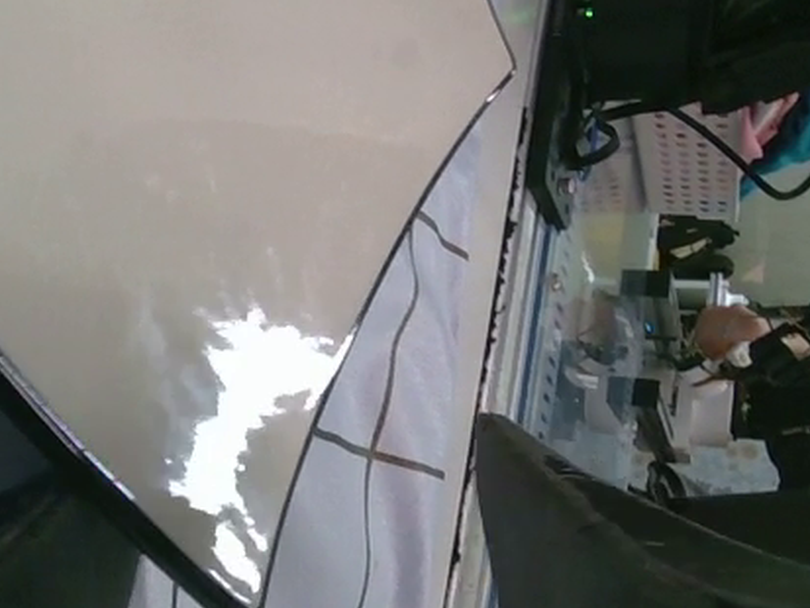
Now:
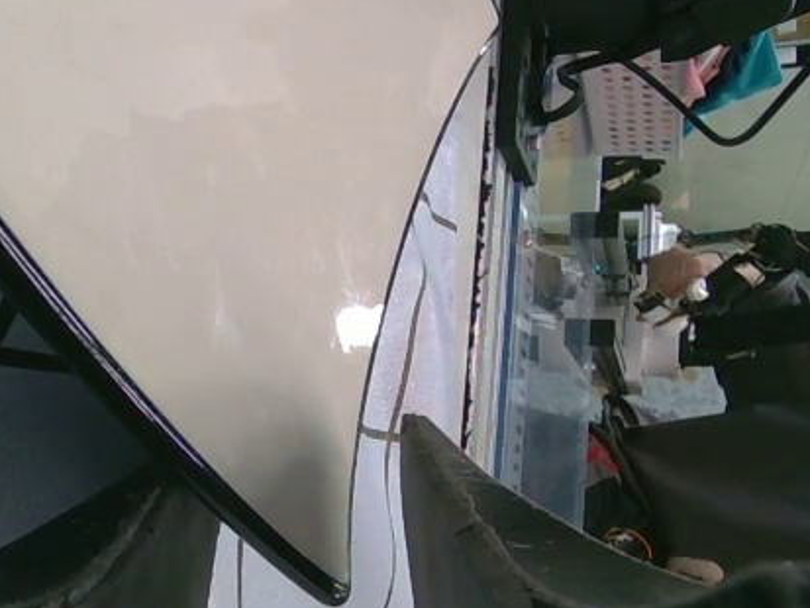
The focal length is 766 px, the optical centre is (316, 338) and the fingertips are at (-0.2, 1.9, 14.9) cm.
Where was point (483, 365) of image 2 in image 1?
[496, 403]
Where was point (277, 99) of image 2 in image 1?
[244, 117]
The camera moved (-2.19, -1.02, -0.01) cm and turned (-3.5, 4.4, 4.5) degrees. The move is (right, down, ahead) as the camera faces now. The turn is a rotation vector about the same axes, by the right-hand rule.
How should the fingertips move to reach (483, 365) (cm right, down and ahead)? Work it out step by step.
In image 1: (496, 403)
Lens distortion: small
Without the rotation = (496, 403) rotated by (3.5, -4.4, -4.5) degrees = (437, 344)
Disparity in x = 437 - 483 = -46 px
Pixels from centre = 437 - 316 = 121 px
Depth = (focal length * move right - pixels from centre * move ahead) / disparity = (766 * (-2.19) - 121 * (-0.01)) / (-46) = (-1677.54 - (-1.21)) / (-46) = -1676.33 / (-46) = 36.4 cm
Right of the camera = (x - centre x) * depth / focal length = (483 - 316) * 36.4 / 766 = 7.9 cm
Down from the camera = (y - centre y) * depth / focal length = (365 - 338) * 36.4 / 766 = 1.3 cm
From the fingertips = (right, down, depth) - fingertips = (7.9, 1.3, 36.4) - (-0.2, 1.9, 14.9) = (8.1, -0.6, 21.5) cm
Would the fingertips close on that exact spot? no
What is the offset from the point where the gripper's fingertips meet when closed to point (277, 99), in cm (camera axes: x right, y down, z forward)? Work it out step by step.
In image 1: (244, 117)
Lens distortion: small
Without the rotation = (244, 117) rotated by (3.5, -4.4, -4.5) degrees = (162, 71)
Disparity in x = 162 - 277 = -115 px
Pixels from centre = 162 - 316 = -154 px
Depth = (focal length * move right - pixels from centre * move ahead) / disparity = (766 * (-2.19) - (-154) * (-0.01)) / (-115) = (-1677.54 - 1.54) / (-115) = -1679.08 / (-115) = 14.6 cm
Right of the camera = (x - centre x) * depth / focal length = (277 - 316) * 14.6 / 766 = -0.7 cm
Down from the camera = (y - centre y) * depth / focal length = (99 - 338) * 14.6 / 766 = -4.6 cm
From the fingertips = (right, down, depth) - fingertips = (-0.7, -4.6, 14.6) - (-0.2, 1.9, 14.9) = (-0.5, -6.5, -0.3) cm
Would the fingertips close on that exact spot? no
